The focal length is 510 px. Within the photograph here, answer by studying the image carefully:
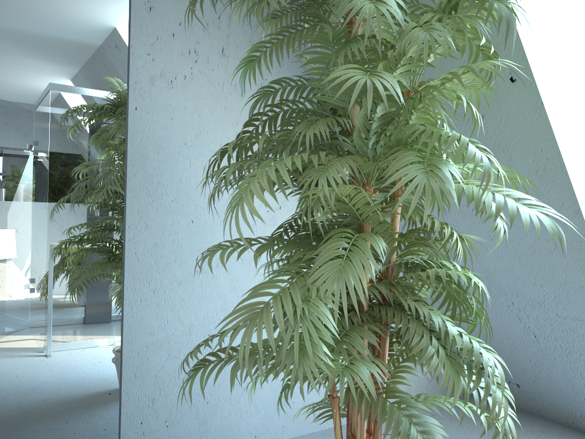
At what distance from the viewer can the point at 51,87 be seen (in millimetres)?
1933

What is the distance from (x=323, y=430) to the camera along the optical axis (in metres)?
2.65

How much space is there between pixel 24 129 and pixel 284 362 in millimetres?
1446

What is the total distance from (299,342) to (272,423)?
1.61 metres

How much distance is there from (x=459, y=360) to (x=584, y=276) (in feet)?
3.91

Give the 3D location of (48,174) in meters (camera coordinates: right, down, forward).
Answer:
(-0.93, -0.17, 1.93)

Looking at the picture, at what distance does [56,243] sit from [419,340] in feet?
4.71

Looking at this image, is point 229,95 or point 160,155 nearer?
point 160,155

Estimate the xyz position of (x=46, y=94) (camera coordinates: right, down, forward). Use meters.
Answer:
(-0.93, -0.47, 1.92)

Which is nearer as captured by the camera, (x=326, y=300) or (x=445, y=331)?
(x=326, y=300)

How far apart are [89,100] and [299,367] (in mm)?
1503

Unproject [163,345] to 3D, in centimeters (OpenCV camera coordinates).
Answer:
(-56, 54, 217)

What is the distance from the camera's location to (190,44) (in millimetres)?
2219

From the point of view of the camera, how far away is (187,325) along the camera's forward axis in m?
2.23

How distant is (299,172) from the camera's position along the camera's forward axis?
1.27m

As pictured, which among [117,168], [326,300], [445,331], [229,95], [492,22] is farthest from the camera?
[229,95]

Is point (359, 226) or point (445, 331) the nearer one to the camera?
point (445, 331)

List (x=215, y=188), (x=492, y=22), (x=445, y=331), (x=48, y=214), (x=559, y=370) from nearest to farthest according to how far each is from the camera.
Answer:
(x=445, y=331) < (x=215, y=188) < (x=492, y=22) < (x=48, y=214) < (x=559, y=370)

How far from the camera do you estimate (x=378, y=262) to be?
1.32 m

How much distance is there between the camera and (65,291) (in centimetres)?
197

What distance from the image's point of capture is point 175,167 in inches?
86.2

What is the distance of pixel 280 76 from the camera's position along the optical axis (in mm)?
2473

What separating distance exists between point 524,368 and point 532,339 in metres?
0.28
